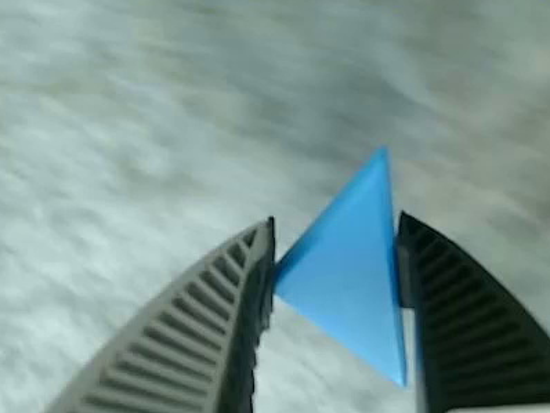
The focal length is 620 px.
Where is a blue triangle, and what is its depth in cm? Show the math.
Position in the image: (336, 278)
Edges: (278, 277), (394, 267)
Apparent size = √((394 - 278)² + (277 - 267)²) = 116 px
Actual size ≈ 2.2 cm
Depth = focal length · actual size / apparent size = 620 · 2.2 / 116 = 11.8 cm
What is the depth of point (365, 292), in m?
0.119
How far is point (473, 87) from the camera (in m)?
0.130
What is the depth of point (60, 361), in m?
0.169
